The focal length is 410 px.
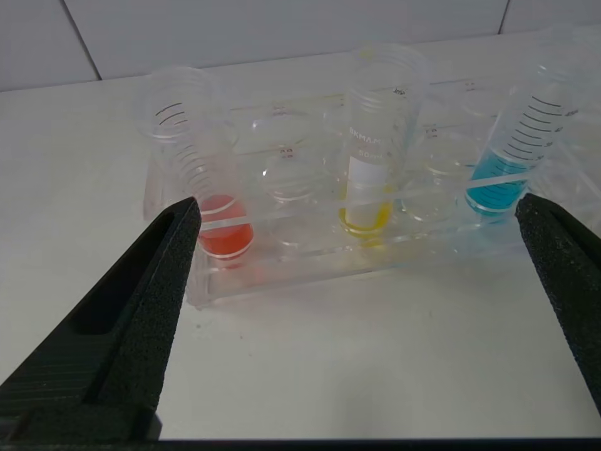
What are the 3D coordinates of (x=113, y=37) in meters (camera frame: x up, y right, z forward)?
(0.164, -0.163, 0.362)

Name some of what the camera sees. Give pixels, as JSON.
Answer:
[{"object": "clear rack", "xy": [307, 264]}]

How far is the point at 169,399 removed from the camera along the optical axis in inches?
7.90

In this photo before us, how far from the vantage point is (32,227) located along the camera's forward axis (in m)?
0.278

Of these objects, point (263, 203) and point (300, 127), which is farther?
point (300, 127)

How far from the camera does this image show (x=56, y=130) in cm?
34.3

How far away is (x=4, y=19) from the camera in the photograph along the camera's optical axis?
0.341m

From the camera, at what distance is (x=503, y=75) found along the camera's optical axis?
0.359m

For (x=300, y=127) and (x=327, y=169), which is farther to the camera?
(x=300, y=127)

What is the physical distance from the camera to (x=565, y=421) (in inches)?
7.05

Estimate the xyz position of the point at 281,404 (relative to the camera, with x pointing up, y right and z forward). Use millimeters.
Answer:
(-86, -9, 195)

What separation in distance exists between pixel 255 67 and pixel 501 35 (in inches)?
10.23

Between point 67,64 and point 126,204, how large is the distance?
0.595 feet

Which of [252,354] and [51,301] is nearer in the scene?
[252,354]

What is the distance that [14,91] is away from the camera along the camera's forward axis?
0.383 meters

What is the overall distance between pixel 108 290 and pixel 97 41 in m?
0.356

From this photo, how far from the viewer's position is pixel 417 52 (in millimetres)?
389

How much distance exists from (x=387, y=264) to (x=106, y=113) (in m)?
0.275
